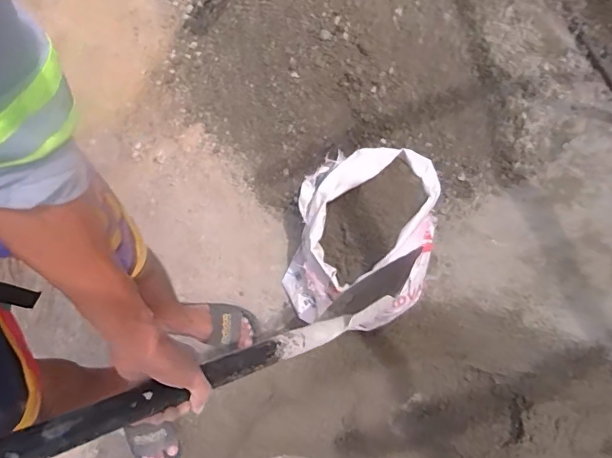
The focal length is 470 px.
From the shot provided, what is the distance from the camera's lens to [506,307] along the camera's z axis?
46.89 inches

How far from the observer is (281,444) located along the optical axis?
104.6 cm

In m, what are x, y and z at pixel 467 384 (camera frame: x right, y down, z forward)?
(0.367, 0.353, 1.059)

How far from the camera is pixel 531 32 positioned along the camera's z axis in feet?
5.064

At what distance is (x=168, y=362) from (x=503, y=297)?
0.976 meters

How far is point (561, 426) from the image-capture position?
40.10 inches

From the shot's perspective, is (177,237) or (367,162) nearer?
(367,162)

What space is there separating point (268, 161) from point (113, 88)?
0.613 metres

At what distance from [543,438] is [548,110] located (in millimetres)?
939

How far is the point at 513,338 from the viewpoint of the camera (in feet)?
3.777

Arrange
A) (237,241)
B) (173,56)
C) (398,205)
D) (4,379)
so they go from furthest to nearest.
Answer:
(173,56), (237,241), (398,205), (4,379)

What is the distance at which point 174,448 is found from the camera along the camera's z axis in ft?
3.332

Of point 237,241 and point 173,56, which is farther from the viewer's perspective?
point 173,56

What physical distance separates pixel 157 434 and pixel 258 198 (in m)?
0.619

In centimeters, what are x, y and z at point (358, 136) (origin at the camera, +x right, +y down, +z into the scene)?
(14.4, -25.3, 128.4)

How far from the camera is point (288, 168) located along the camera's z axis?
131.2 centimetres

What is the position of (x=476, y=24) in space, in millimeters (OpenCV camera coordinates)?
(499, -598, 1366)

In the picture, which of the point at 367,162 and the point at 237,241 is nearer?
the point at 367,162

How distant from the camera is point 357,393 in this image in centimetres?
108.4

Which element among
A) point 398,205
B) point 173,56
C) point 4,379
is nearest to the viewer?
point 4,379

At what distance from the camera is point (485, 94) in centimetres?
132.9

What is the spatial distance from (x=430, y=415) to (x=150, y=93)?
4.075 ft

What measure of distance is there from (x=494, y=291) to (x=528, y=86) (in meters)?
0.659
